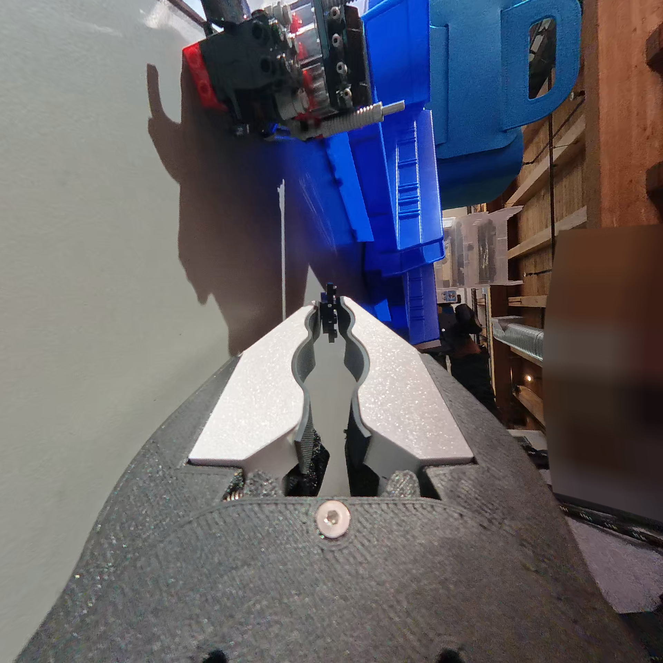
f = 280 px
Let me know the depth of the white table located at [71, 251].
61 millimeters.
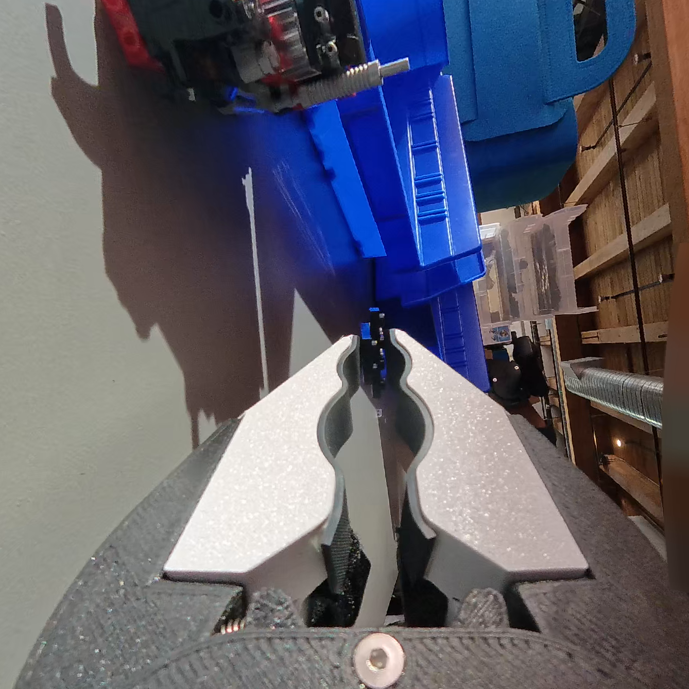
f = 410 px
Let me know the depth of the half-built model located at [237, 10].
113 millimeters.
